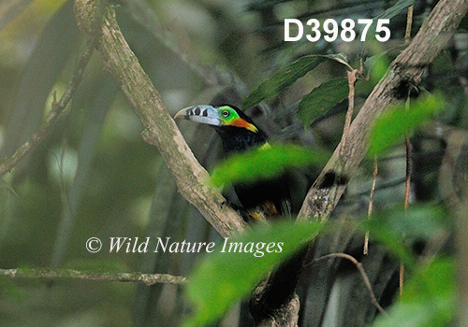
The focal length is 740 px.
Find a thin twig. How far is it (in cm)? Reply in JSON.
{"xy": [371, 203], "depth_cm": 85.2}
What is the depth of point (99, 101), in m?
1.032
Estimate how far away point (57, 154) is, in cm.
105.1
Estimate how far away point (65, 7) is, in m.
1.013
